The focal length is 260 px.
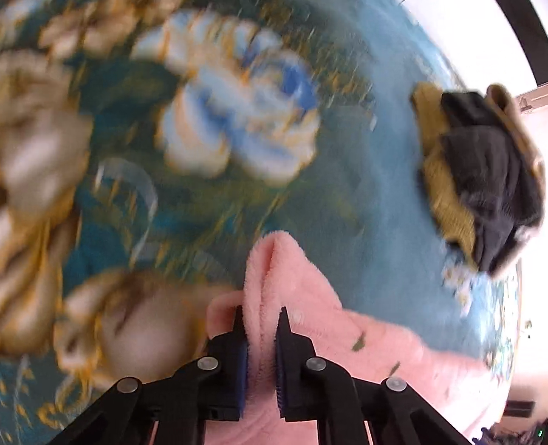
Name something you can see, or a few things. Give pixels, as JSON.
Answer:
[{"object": "bright window", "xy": [465, 0]}]

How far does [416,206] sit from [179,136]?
0.304m

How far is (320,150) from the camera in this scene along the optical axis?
25.0 cm

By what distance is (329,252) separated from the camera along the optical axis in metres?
0.236

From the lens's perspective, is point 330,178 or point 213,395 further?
point 330,178

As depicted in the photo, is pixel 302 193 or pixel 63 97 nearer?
pixel 63 97

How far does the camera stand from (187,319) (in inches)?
6.01

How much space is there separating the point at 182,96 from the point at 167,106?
17 millimetres

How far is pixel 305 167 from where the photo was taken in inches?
9.22

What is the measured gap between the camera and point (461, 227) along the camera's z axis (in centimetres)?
31.3

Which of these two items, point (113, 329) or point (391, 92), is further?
point (391, 92)

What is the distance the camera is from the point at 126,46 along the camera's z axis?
0.529 ft

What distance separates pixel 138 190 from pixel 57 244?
0.064m

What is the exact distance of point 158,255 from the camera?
0.502 ft

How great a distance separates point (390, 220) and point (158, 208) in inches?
10.10

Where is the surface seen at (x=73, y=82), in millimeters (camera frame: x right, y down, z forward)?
(-148, -111, 134)

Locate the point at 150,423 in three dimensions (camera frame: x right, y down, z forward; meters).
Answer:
(-0.036, 0.059, 0.054)

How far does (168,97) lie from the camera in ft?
0.572
